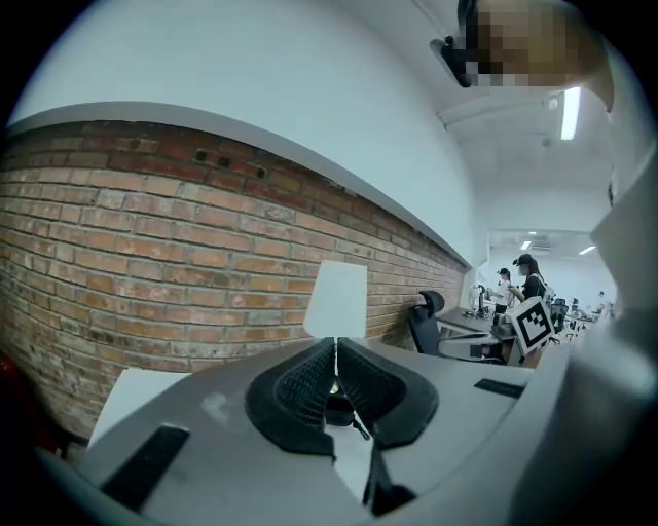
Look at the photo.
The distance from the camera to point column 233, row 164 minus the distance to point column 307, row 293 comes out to -181 mm.
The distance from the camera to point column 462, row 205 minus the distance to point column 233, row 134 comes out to 1062 mm.
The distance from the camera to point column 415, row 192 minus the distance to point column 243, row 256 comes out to 290 mm.
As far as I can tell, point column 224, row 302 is 403 mm from the camera.
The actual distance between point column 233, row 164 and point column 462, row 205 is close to 2034 mm.
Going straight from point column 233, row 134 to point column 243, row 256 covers 355 mm.
